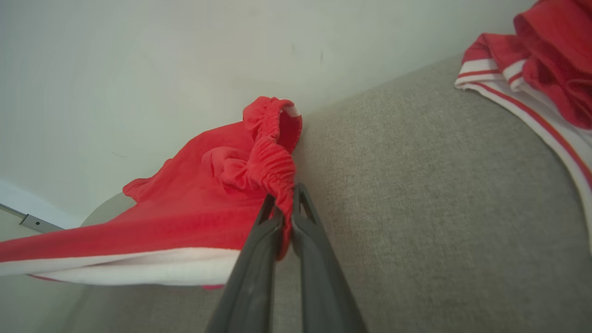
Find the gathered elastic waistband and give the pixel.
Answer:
(272, 161)

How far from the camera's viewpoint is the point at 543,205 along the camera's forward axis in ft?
0.306

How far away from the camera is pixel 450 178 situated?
0.390ft

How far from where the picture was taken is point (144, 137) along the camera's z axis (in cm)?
45.7

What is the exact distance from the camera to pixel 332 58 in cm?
32.4

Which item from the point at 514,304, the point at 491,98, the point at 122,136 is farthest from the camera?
the point at 122,136

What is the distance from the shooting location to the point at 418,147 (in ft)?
0.462

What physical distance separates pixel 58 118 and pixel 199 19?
0.382 m

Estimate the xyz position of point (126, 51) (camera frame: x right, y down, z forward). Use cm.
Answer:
(-25.1, -17.1, 33.2)

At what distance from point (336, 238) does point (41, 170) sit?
2.640ft

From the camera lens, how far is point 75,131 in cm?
45.5

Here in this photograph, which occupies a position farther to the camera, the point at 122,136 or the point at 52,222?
the point at 52,222

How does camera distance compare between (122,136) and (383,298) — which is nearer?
(383,298)

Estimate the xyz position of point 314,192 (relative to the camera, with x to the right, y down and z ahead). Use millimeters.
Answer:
(13, 18, 152)

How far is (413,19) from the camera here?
0.925 ft

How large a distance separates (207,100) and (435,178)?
0.365 meters

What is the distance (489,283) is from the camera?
0.280 ft

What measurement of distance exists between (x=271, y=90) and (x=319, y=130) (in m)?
0.199
